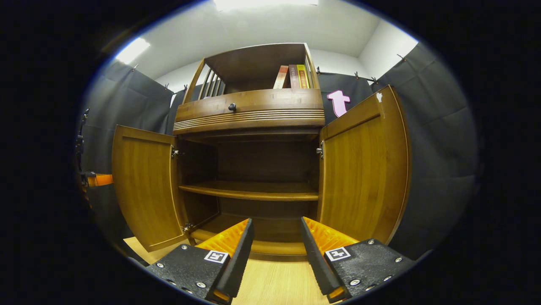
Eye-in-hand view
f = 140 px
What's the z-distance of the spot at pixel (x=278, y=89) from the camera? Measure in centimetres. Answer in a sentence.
The distance from the camera to the spot at pixel (x=278, y=89) is 40.5 cm.
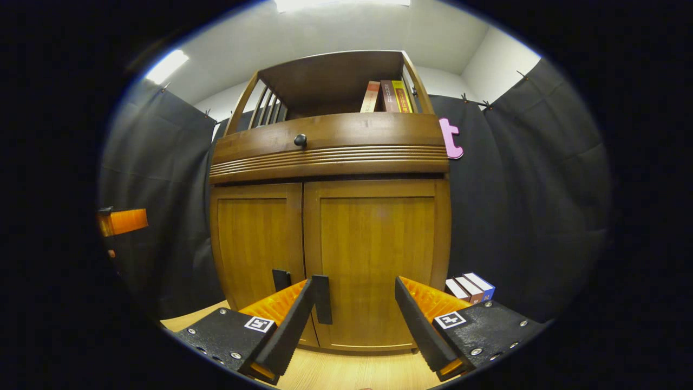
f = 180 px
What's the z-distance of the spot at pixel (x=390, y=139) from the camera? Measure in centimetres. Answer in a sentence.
The distance from the camera to the spot at pixel (x=390, y=139) is 30.7 cm.
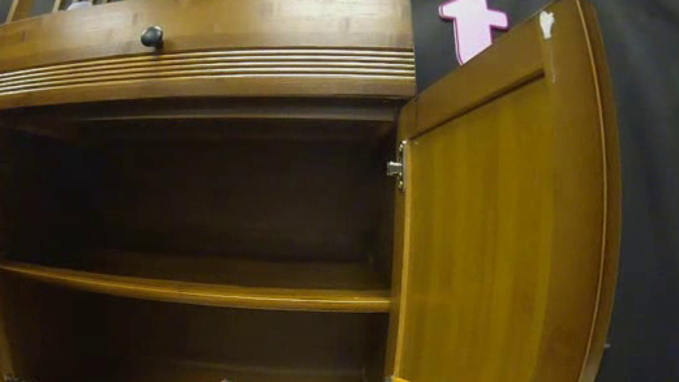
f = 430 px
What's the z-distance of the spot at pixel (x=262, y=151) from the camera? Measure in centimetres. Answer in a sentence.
The distance from the camera to the spot at pixel (x=262, y=151) is 79.7 cm.
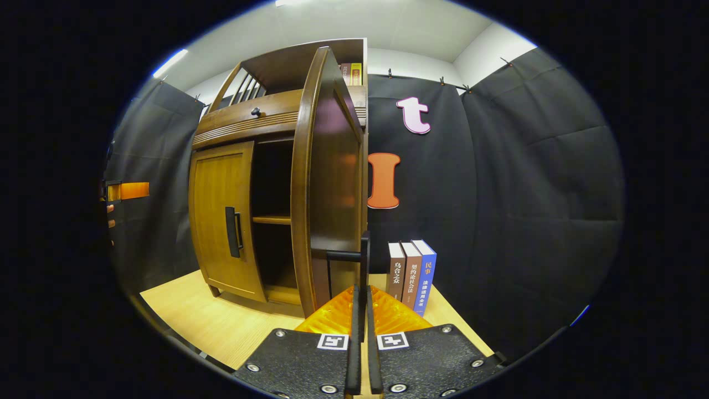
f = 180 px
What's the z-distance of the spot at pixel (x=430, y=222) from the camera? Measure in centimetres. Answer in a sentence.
The distance from the camera to the spot at pixel (x=430, y=222) is 86.6 cm.
